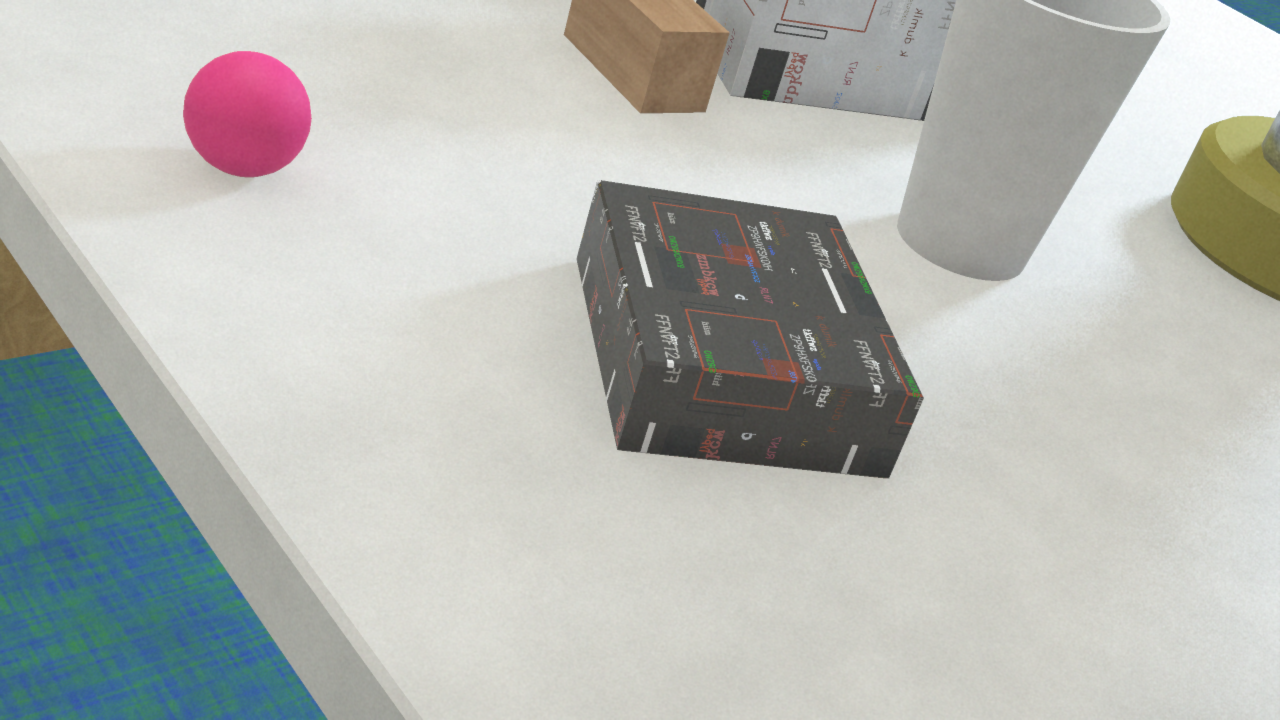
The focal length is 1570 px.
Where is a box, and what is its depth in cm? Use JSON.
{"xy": [740, 334], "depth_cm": 40.8}
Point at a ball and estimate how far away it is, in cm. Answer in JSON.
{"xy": [247, 114], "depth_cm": 44.2}
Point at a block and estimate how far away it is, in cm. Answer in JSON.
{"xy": [651, 50], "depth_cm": 56.1}
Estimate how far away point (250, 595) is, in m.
0.36
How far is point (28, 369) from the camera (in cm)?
136.1
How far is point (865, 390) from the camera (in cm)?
40.2
